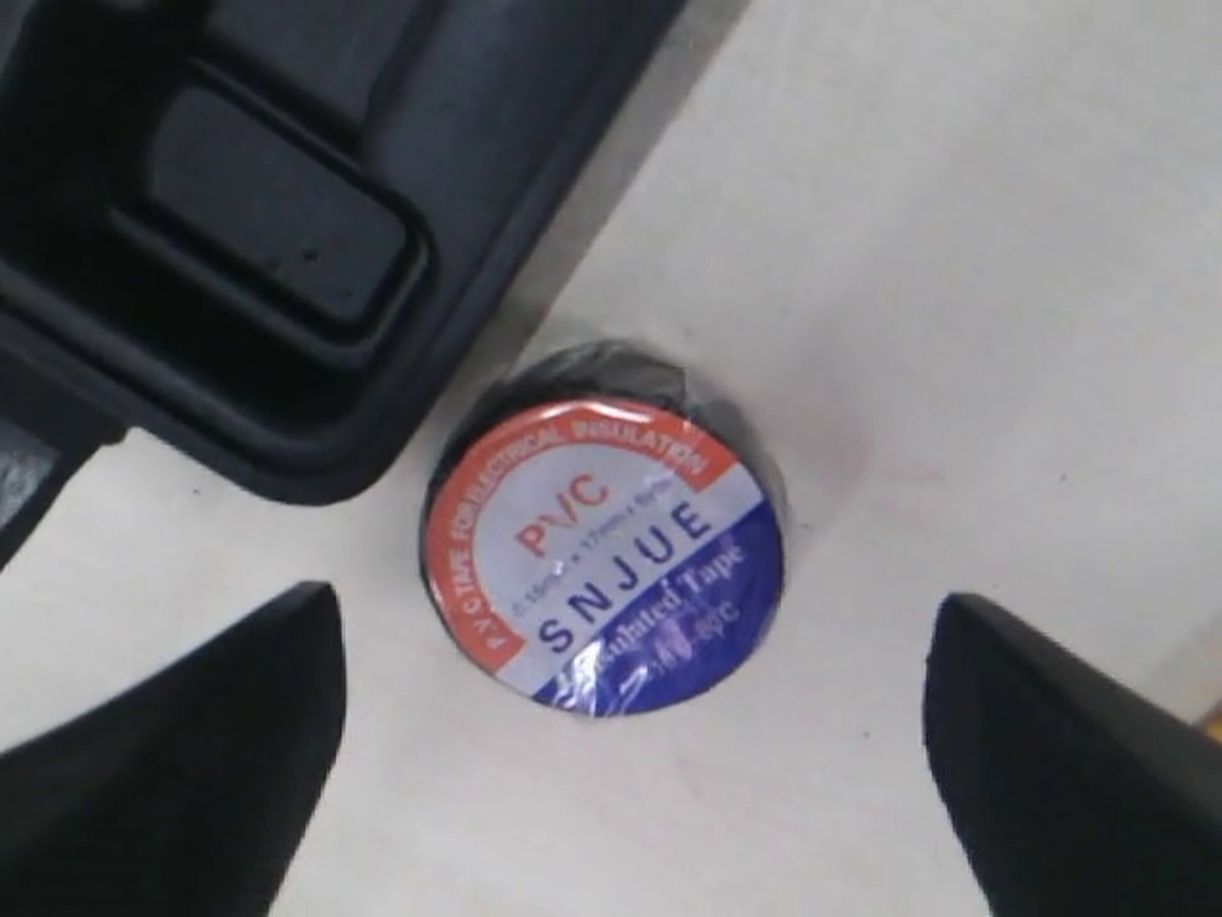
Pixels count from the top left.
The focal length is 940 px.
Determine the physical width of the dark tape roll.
roughly 5.2 cm

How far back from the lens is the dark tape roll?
That's 13.5 cm.

